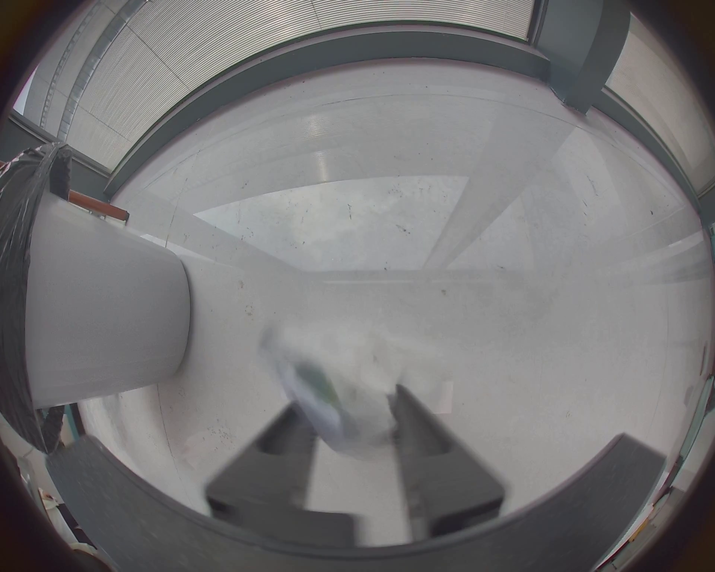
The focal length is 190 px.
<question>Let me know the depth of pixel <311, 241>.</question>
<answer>about 5.6 inches</answer>
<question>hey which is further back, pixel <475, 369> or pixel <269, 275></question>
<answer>pixel <269, 275></answer>
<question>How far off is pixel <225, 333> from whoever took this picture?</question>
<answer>about 5.7 inches</answer>
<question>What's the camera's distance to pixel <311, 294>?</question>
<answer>about 5.3 inches</answer>
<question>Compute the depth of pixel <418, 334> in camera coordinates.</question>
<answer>about 4.6 inches</answer>
